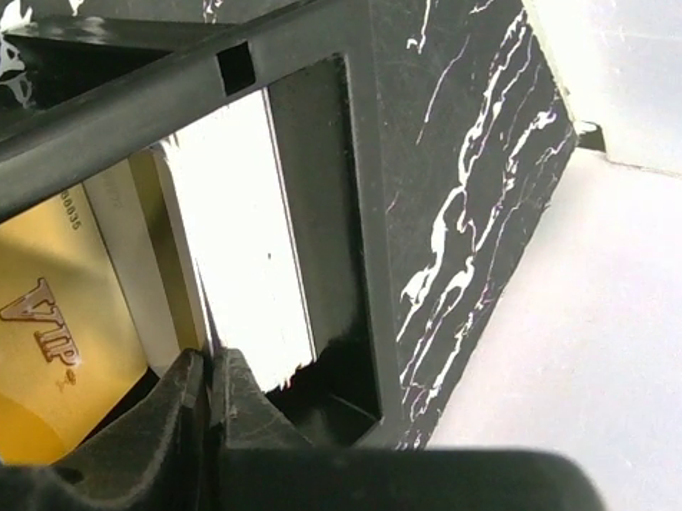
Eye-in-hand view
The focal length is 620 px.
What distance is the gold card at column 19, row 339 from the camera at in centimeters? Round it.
14
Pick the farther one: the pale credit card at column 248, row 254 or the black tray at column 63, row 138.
pale credit card
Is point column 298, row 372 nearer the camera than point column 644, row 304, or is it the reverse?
point column 298, row 372
